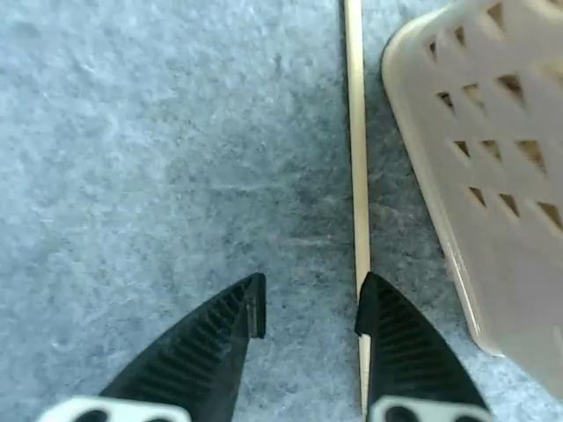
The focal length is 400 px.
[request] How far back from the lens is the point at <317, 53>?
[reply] 0.146 meters
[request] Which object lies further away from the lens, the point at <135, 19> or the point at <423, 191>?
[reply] the point at <423, 191>
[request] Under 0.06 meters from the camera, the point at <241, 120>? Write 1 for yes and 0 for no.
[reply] 0
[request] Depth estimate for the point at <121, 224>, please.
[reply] 0.145 meters
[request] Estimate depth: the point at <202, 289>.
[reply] 0.153 meters
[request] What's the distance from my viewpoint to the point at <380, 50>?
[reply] 0.150 meters
